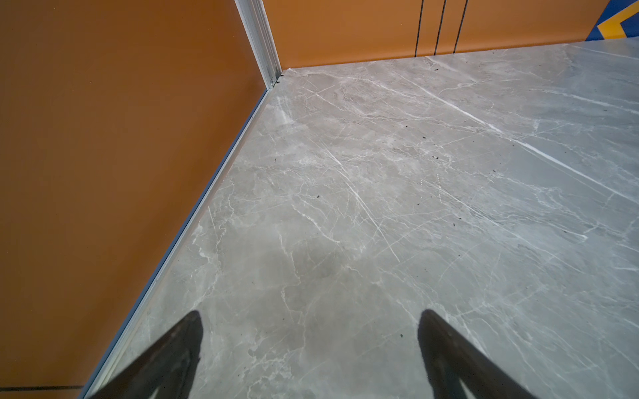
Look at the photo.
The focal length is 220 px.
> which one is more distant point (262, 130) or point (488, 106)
point (262, 130)
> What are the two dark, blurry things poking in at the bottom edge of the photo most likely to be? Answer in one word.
Fingers
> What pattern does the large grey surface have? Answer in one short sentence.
It has a marble-like pattern with thin white veins.
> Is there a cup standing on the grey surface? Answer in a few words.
No, there's no cup.
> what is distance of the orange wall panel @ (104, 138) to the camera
25.9 cm
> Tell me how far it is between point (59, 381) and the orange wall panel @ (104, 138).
24.1 cm
